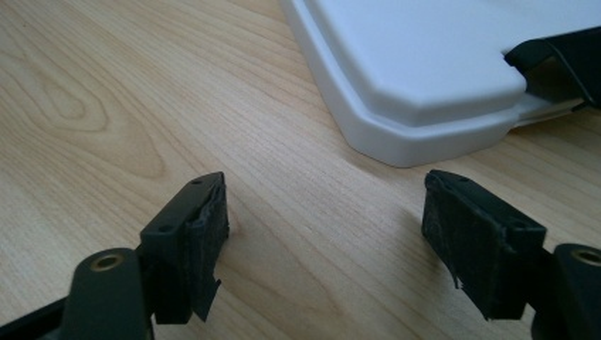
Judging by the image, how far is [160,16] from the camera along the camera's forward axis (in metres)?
0.166

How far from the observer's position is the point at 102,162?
120 mm

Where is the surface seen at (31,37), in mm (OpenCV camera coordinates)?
(-137, -68, 157)

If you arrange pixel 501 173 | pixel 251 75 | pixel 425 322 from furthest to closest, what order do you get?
pixel 251 75
pixel 501 173
pixel 425 322

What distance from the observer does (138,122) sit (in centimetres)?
13.0

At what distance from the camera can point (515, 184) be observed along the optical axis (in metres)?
0.116

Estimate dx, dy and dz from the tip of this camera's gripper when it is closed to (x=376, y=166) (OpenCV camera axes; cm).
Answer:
(2.1, -0.8, 0.7)

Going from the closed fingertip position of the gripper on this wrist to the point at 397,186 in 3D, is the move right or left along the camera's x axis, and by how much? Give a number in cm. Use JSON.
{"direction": "right", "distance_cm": 2.8}

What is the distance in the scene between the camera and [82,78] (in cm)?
14.2

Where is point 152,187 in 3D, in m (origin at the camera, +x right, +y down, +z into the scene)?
(-0.055, 0.007, 0.115)

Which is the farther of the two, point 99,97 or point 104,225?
point 99,97

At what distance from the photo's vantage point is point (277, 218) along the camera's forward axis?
4.27 inches

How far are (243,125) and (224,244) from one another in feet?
0.165

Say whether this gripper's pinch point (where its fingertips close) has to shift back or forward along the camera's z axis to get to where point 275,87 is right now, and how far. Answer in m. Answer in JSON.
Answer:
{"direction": "forward", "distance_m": 0.027}

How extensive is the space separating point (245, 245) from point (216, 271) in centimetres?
1.2

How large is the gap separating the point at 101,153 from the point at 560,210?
175 millimetres

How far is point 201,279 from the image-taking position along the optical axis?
6.7cm

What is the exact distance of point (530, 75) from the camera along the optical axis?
0.111 meters

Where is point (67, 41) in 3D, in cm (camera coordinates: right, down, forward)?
(-11.8, -6.5, 15.5)

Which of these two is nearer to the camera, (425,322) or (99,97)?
(425,322)

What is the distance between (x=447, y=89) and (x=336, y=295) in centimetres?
7.5

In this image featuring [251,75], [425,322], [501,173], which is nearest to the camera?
[425,322]

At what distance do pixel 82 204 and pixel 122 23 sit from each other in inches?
4.15

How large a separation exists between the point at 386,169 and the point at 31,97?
157mm

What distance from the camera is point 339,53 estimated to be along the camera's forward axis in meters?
0.116

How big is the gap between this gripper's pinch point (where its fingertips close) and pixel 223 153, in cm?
4.2
